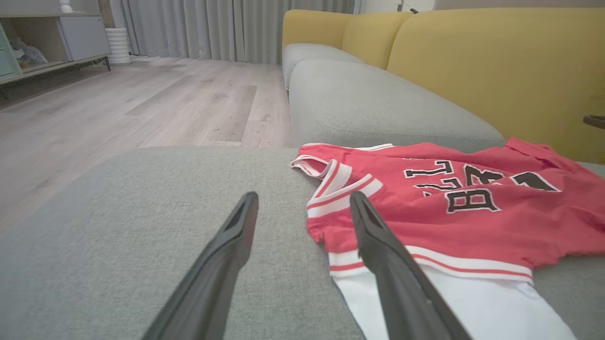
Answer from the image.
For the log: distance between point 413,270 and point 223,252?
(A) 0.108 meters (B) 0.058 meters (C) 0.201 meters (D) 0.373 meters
B
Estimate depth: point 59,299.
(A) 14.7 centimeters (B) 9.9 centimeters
A
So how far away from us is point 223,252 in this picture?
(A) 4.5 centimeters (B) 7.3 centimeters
B
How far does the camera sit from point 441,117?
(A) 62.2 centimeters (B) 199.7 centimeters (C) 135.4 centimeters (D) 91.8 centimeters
A
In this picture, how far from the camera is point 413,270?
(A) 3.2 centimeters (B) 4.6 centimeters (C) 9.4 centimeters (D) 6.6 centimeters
D
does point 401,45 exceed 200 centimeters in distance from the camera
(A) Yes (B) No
B
